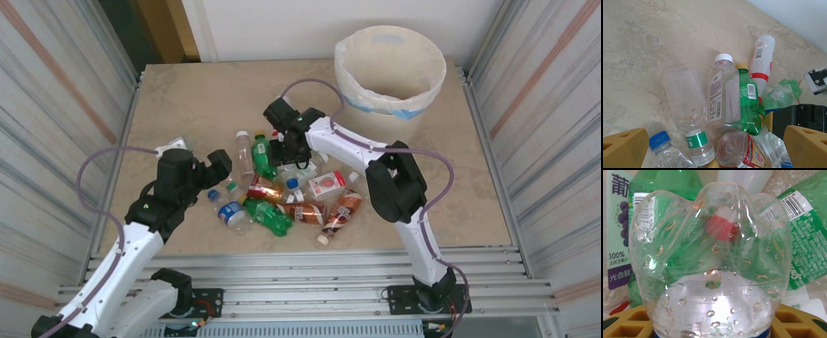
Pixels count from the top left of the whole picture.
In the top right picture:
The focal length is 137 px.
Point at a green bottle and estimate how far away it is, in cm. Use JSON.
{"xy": [748, 101], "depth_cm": 26.7}
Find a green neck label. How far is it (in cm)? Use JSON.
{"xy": [696, 140], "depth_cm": 21.3}
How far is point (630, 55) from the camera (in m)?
0.26
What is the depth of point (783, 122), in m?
0.21
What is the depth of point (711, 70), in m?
0.33
